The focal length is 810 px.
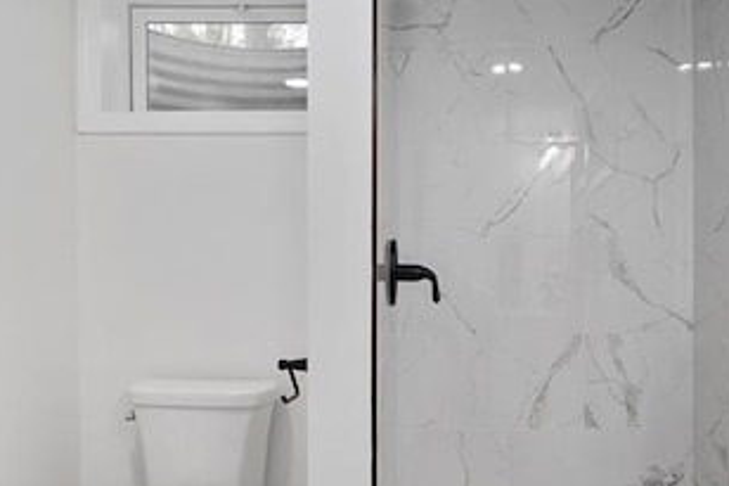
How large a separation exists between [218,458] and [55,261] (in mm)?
803

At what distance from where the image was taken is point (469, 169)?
262 cm

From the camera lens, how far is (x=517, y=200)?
2599 mm

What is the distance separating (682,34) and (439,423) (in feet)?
4.84

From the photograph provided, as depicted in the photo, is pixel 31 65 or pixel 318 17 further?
pixel 31 65

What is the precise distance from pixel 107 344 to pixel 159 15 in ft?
3.83

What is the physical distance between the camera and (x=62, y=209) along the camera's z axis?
2.69m

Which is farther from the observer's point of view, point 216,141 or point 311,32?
point 216,141

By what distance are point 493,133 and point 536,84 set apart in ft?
0.69

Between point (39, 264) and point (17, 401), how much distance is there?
42 cm

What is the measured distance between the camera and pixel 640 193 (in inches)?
101

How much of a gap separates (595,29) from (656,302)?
0.89 meters

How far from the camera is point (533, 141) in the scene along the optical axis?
260 centimetres

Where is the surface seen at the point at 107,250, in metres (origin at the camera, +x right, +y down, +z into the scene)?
(-0.84, 0.03, 2.77)

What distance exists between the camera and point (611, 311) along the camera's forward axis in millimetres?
2549

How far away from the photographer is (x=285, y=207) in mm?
2708

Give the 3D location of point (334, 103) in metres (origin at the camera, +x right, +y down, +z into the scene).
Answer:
(-0.05, -0.28, 1.69)

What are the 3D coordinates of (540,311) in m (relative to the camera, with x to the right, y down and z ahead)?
(0.57, 0.22, 2.57)

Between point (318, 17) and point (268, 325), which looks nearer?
point (318, 17)

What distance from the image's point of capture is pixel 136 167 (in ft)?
9.13

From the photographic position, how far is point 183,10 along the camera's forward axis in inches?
119
